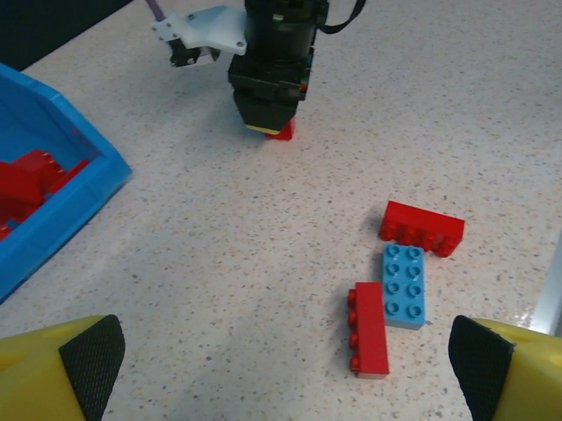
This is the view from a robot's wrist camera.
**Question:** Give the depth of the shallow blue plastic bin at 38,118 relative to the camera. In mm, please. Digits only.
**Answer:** 351

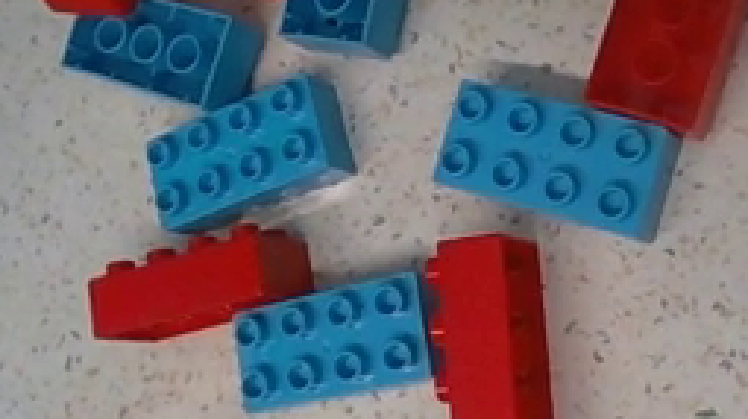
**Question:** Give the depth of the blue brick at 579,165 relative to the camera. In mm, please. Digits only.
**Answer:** 317

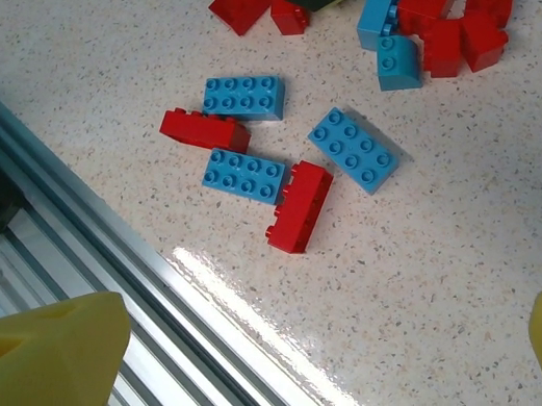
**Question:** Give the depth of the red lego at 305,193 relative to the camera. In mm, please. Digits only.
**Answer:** 285

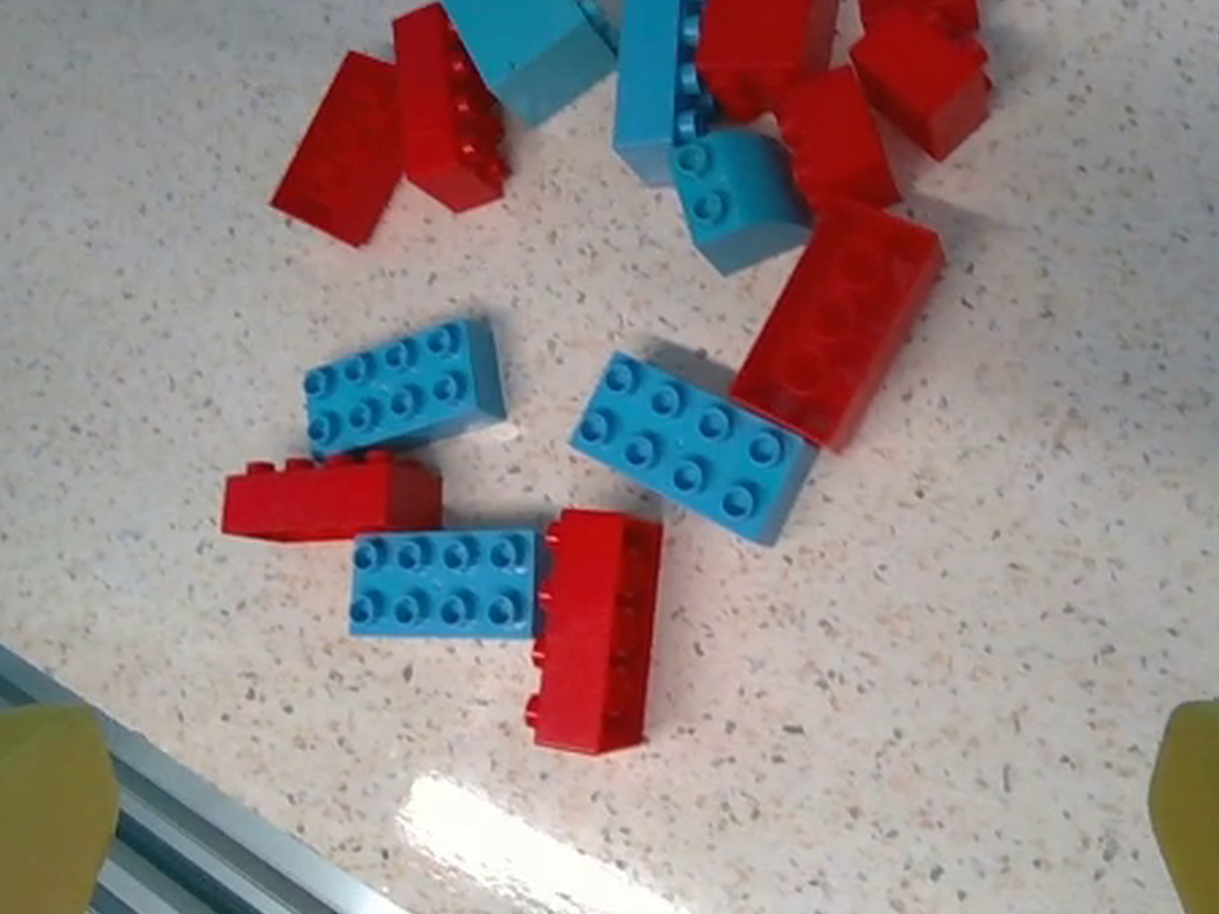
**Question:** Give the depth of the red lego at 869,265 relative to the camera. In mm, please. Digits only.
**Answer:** 284

